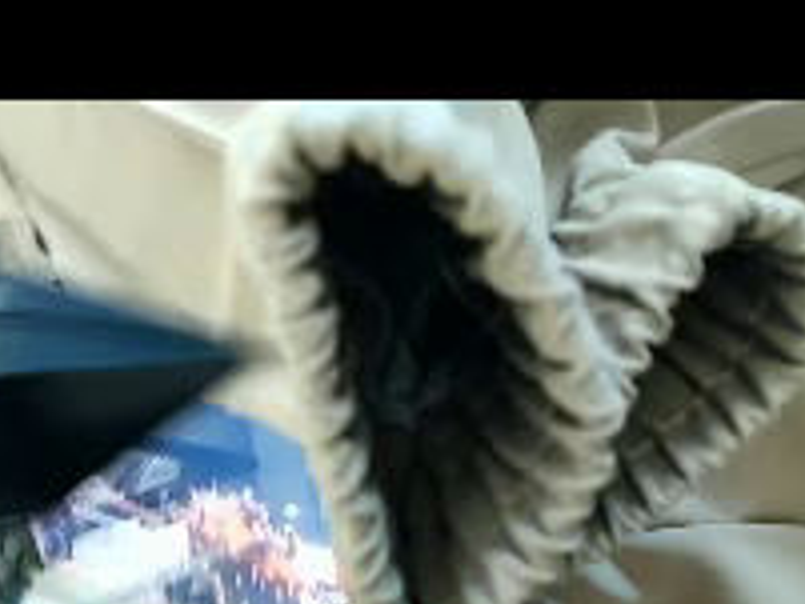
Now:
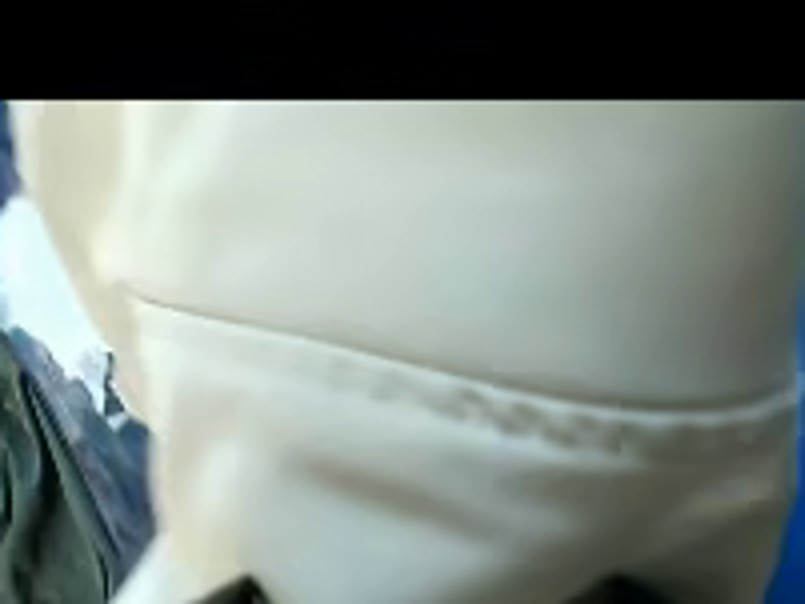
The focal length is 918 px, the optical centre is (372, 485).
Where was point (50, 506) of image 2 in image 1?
out of view
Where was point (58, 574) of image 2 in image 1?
out of view
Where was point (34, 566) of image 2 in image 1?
out of view
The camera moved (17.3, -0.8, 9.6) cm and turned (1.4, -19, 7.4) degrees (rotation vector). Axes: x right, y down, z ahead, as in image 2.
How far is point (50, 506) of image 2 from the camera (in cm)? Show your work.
In image 1: out of view, so can't triangulate
Estimated depth ≈ 76.2 cm
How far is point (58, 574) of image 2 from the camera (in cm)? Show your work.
In image 1: out of view, so can't triangulate
Estimated depth ≈ 79.3 cm
